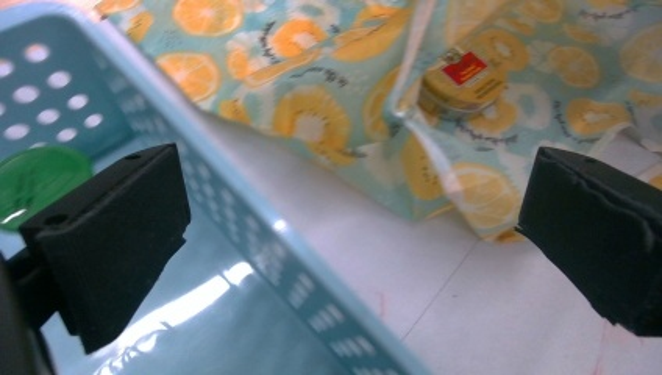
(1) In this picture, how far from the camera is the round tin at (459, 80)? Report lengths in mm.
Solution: about 241 millimetres
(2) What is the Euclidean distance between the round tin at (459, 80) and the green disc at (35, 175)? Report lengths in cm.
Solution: about 24.8 centimetres
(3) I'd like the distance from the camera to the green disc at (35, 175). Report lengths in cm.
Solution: about 13.8 centimetres
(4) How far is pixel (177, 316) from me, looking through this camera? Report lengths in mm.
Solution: about 172 millimetres
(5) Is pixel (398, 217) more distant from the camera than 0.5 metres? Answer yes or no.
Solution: no
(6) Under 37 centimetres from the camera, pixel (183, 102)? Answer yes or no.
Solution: yes
